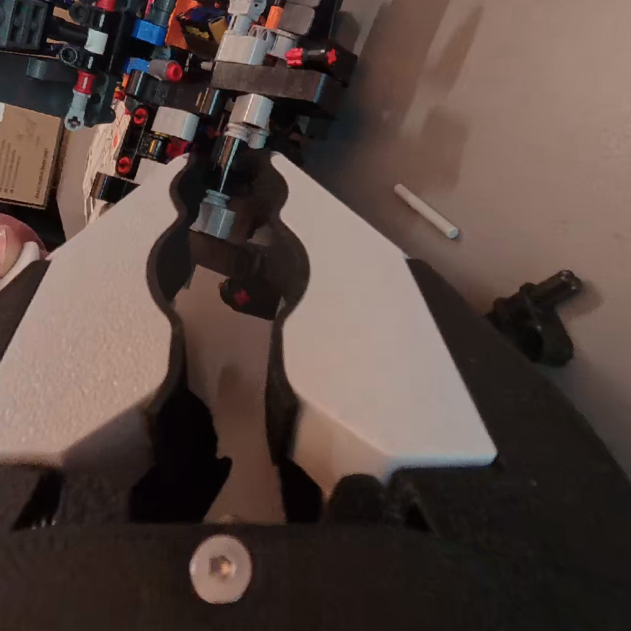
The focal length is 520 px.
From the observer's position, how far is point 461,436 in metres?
0.074

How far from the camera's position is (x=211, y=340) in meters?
0.235

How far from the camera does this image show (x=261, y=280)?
0.133 meters

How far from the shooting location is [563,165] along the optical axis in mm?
113

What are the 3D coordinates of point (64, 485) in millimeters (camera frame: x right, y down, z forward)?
(-30, 19, 63)

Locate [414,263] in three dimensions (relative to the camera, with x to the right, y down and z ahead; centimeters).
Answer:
(1.7, -1.0, 9.8)

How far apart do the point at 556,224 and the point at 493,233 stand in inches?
0.57

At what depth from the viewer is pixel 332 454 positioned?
2.95 inches

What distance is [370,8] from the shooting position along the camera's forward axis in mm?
163

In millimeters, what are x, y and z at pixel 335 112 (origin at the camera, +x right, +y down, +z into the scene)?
(5, -53, 130)

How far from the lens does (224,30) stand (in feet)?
0.481

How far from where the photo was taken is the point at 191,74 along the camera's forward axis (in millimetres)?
148

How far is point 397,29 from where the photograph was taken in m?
0.153
